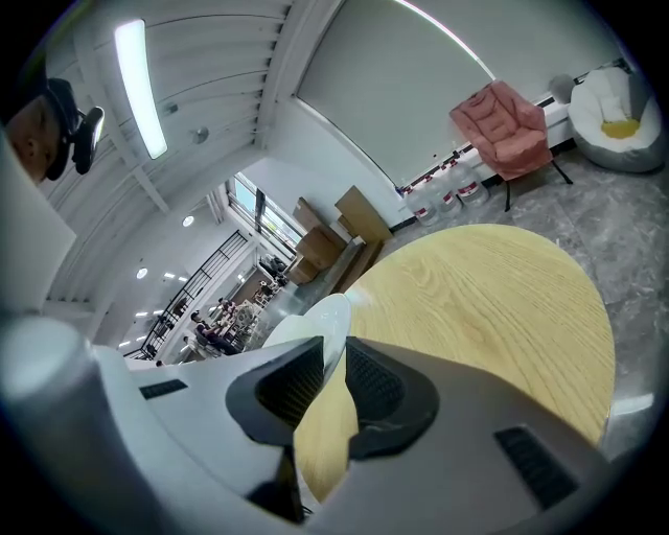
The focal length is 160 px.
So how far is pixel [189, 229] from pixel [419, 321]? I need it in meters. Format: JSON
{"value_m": 6.4}
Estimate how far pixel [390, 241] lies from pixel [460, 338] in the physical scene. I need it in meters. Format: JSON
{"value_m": 2.2}
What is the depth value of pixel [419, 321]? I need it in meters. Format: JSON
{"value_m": 0.2}
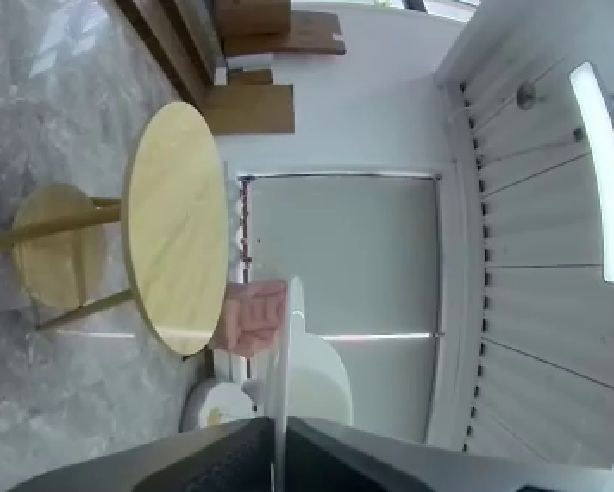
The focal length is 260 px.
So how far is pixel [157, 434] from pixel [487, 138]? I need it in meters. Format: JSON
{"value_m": 3.7}
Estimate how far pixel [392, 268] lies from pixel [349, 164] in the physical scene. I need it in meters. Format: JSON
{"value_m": 1.1}
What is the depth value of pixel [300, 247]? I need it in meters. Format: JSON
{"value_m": 2.6}
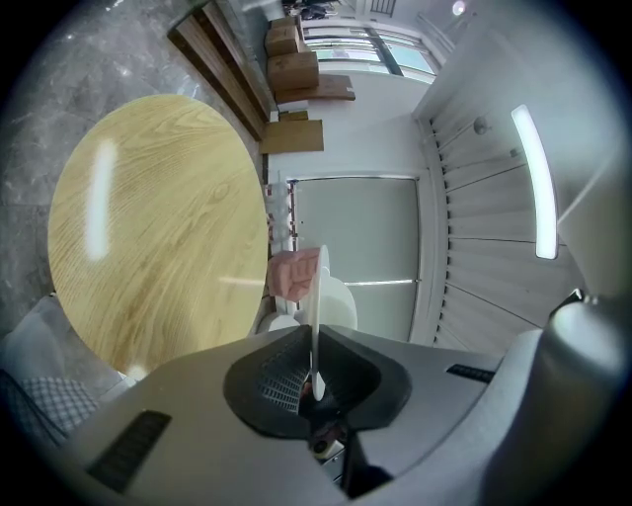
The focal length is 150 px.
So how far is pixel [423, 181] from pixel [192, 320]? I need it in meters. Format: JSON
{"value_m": 2.9}
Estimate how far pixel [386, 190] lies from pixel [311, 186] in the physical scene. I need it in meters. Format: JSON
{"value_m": 1.2}
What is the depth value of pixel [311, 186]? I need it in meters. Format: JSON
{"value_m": 2.2}
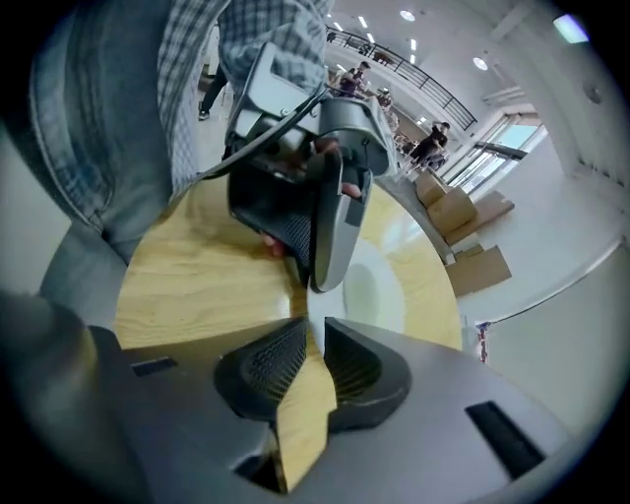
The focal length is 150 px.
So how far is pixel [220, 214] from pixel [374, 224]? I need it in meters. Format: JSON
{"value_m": 0.2}
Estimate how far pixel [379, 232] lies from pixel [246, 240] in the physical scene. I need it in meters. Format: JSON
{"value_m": 0.2}
